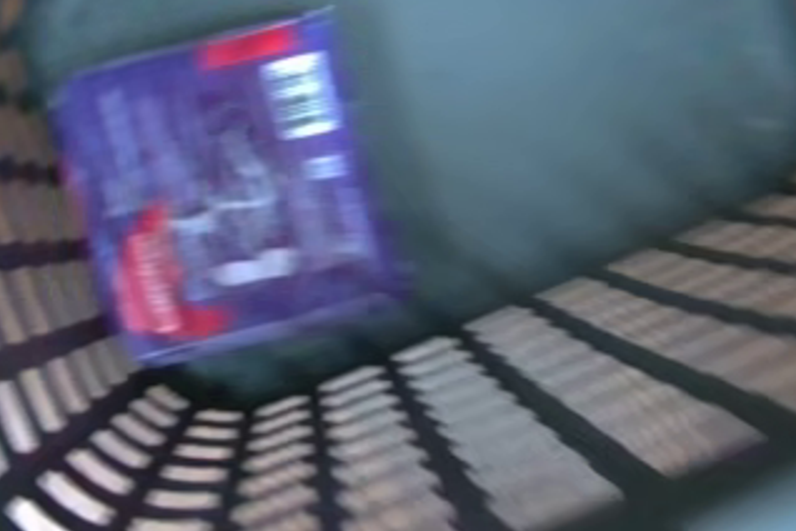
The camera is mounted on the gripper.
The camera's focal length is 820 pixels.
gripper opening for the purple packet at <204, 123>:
4.4 inches
